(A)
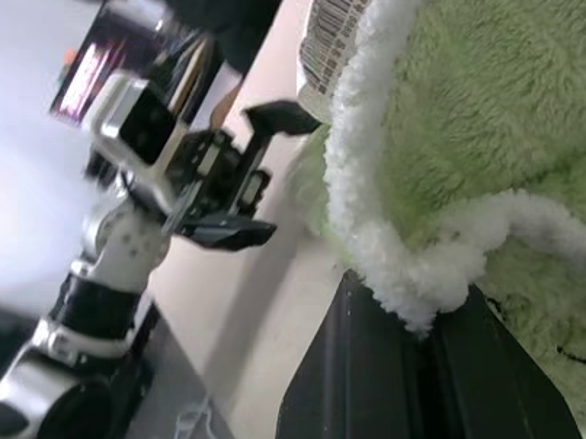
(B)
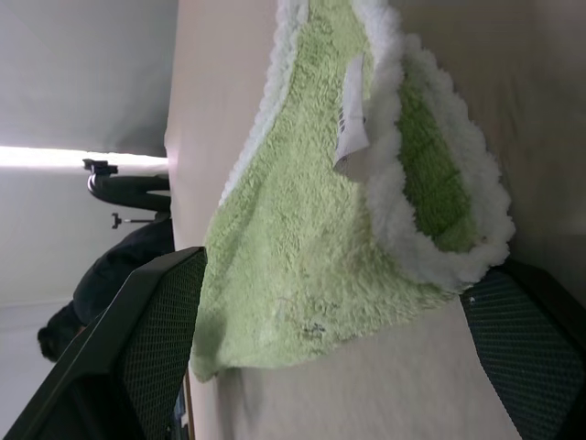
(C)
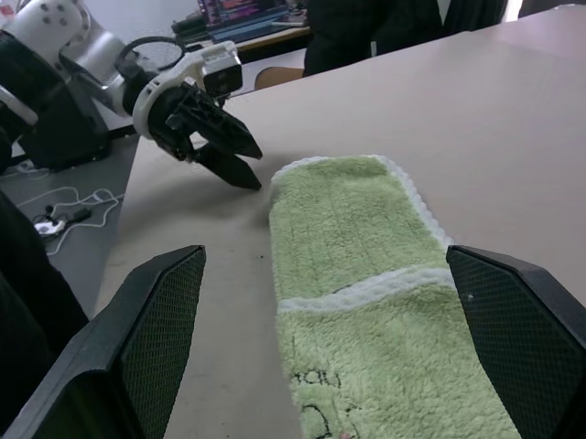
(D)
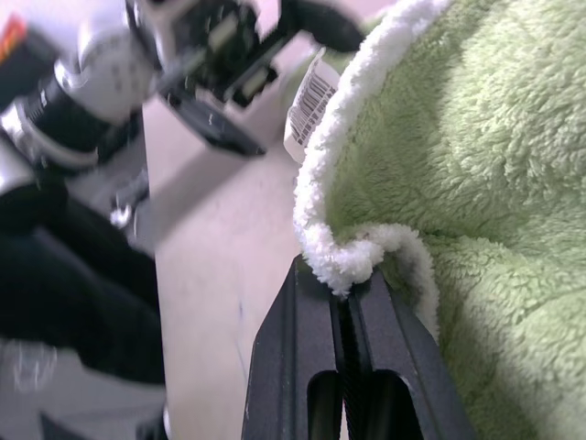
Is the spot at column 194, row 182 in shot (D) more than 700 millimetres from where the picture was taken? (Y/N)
N

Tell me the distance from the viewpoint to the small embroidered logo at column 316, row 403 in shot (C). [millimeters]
Somewhere near 162 millimetres.

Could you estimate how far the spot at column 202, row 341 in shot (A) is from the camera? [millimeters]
Estimated at 459 millimetres.

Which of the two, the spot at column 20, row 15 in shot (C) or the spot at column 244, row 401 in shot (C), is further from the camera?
Probably the spot at column 20, row 15 in shot (C).

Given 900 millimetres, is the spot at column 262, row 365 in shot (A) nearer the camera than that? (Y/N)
Y

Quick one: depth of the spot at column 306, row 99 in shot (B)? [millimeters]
Roughly 140 millimetres.

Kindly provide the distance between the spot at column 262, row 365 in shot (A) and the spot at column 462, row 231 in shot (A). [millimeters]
Somewhere around 320 millimetres.

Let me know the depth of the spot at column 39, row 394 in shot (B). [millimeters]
Approximately 54 millimetres.

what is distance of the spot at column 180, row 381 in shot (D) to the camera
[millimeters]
The camera is 214 millimetres from the spot at column 180, row 381 in shot (D).

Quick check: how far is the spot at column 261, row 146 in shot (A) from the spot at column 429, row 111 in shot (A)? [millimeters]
approx 309 millimetres

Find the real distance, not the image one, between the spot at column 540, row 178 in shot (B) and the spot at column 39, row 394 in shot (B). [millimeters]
Close to 105 millimetres.

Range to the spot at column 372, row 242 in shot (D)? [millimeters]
That's 73 millimetres.

